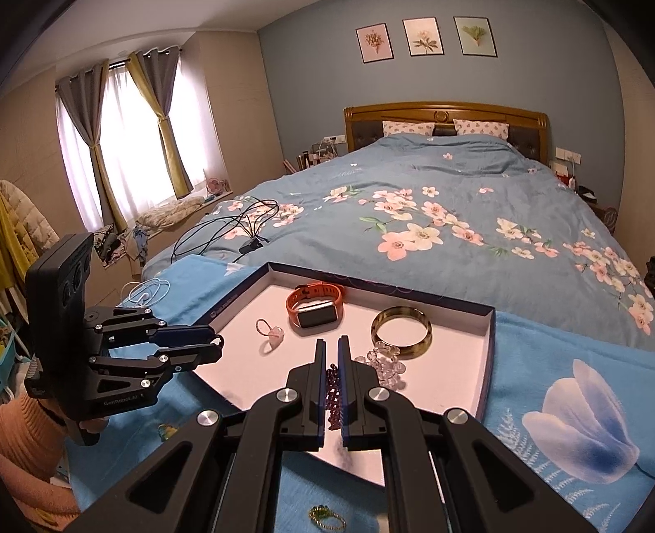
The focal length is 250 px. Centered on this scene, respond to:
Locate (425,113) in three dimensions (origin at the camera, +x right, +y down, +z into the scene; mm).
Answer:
(788, -1266, 1689)

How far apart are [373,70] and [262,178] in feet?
5.392

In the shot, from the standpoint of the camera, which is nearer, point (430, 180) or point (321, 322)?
point (321, 322)

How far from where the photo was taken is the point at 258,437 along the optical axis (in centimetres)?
5.6

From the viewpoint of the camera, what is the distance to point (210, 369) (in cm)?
24.2

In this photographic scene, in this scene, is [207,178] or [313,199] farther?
[207,178]

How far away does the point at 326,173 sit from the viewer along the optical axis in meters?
1.267

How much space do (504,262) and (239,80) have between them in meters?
2.865

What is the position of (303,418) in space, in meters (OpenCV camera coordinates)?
(-0.008, 0.048, 0.070)

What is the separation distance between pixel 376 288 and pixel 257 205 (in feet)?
3.110

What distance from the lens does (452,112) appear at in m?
1.562

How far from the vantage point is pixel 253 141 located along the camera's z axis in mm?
2439

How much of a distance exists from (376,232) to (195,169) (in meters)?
2.553

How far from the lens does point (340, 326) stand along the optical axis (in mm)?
269

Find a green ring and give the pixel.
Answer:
(323, 517)

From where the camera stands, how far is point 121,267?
1.548 meters

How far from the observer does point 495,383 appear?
16.9 centimetres

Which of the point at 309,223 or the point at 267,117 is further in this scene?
the point at 267,117
